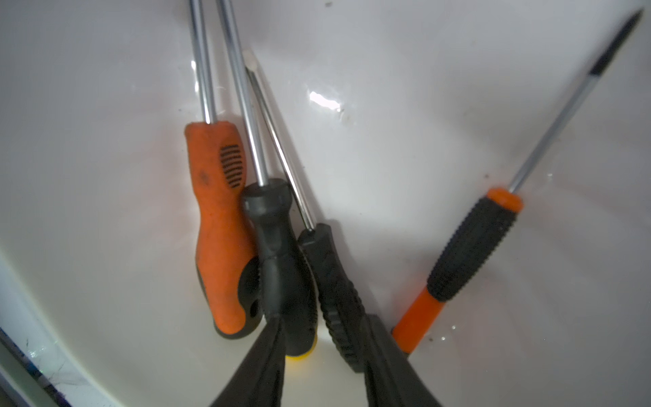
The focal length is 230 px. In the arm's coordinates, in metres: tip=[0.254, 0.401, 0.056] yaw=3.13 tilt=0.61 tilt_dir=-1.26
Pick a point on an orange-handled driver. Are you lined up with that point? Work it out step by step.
Orange-handled driver: pixel (227, 260)
Spot straight below the gripper: (328, 321)
Error right in the image: about -0.041 m
Error up in the image: about 0.026 m
Image right, in the arm's axes = (cos(yaw), sin(yaw)) = (cos(3.13), sin(3.13)) = (-1.000, 0.012)
Image up, in the arm's axes = (-sin(yaw), cos(yaw)) = (-0.012, -1.000)
Move = error right * image right + error up * image up = -0.041 * (-1.000, 0.012) + 0.026 * (-0.012, -1.000) = (0.041, -0.026) m
Goal = tip + move = (0.254, 0.401) + (0.041, -0.026) = (0.295, 0.375) m
Length of the move = sqrt(0.041^2 + (-0.026)^2) = 0.049 m
Lined up (within 0.02 m)? 0.049 >= 0.02, so no
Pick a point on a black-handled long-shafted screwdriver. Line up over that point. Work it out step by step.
Black-handled long-shafted screwdriver: pixel (342, 307)
Spot straight below the gripper: (328, 321)
Error right in the image: about 0.007 m
Error up in the image: about 0.006 m
Image right, in the arm's axes = (cos(yaw), sin(yaw)) = (cos(3.13), sin(3.13)) = (-1.000, 0.012)
Image up, in the arm's axes = (-sin(yaw), cos(yaw)) = (-0.012, -1.000)
Move = error right * image right + error up * image up = 0.007 * (-1.000, 0.012) + 0.006 * (-0.012, -1.000) = (-0.007, -0.006) m
Goal = tip + move = (0.254, 0.401) + (-0.007, -0.006) = (0.247, 0.395) m
Length of the move = sqrt((-0.007)^2 + (-0.006)^2) = 0.009 m
Lined up before the move (within 0.02 m)? 0.009 < 0.02, so yes
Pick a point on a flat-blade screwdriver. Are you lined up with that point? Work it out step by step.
Flat-blade screwdriver: pixel (487, 224)
Spot straight below the gripper: (328, 321)
Error right in the image: about 0.062 m
Error up in the image: about 0.042 m
Image right, in the arm's axes = (cos(yaw), sin(yaw)) = (cos(3.13), sin(3.13)) = (-1.000, 0.012)
Image up, in the arm's axes = (-sin(yaw), cos(yaw)) = (-0.012, -1.000)
Move = error right * image right + error up * image up = 0.062 * (-1.000, 0.012) + 0.042 * (-0.012, -1.000) = (-0.063, -0.041) m
Goal = tip + move = (0.254, 0.401) + (-0.063, -0.041) = (0.191, 0.360) m
Length of the move = sqrt((-0.063)^2 + (-0.041)^2) = 0.075 m
Lined up (within 0.02 m)? 0.075 >= 0.02, so no
